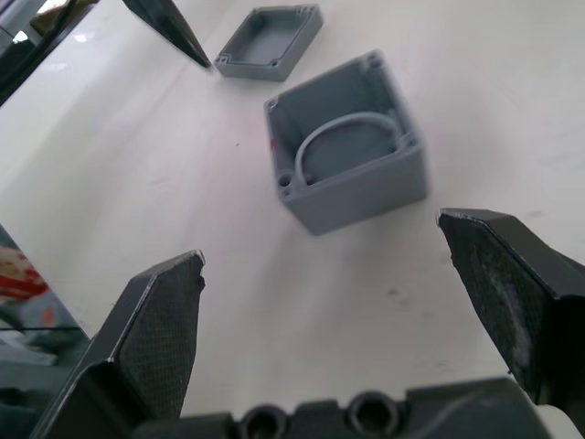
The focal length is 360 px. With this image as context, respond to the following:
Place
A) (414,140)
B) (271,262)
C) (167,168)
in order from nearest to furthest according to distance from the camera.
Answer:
(414,140)
(271,262)
(167,168)

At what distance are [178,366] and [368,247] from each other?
0.124 metres

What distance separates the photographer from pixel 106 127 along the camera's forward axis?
329 millimetres

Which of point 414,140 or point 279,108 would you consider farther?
point 279,108

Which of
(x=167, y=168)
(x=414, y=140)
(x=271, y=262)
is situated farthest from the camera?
(x=167, y=168)

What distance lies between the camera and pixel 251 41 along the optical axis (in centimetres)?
31.7

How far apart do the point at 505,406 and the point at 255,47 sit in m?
0.323

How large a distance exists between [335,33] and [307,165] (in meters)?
0.150

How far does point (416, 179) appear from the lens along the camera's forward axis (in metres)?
0.169

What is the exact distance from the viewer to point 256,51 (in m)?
0.306

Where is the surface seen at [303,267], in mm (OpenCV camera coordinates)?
(6, 26, 191)

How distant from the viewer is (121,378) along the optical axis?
0.062 m

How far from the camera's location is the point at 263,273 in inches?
7.80

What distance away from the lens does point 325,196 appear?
0.558 feet

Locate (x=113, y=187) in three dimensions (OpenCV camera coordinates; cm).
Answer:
(-14.3, -2.4, 28.2)

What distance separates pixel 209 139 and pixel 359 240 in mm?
149

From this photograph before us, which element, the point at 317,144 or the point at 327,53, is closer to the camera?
the point at 317,144

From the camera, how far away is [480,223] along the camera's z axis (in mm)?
81

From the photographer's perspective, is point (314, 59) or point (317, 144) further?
point (314, 59)

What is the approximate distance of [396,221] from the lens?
185 millimetres

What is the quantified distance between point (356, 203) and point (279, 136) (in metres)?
0.057

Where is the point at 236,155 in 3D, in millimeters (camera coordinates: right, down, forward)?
(-40, -45, 253)
